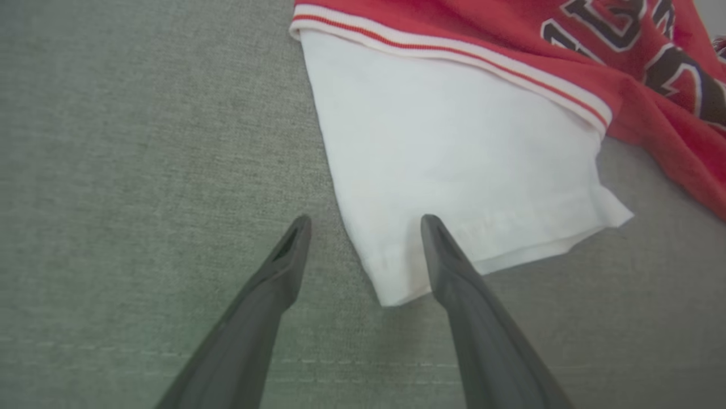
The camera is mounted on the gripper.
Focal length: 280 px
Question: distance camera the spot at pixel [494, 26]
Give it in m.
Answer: About 0.139m.

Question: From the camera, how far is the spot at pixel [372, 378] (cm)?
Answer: About 10.9cm.

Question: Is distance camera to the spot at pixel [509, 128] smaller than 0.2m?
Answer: yep

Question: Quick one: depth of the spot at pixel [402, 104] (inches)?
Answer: Close to 5.2in.

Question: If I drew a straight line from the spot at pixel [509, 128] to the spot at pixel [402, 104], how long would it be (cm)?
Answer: My estimate is 5.5cm.

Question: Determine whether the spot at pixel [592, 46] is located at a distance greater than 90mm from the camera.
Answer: yep

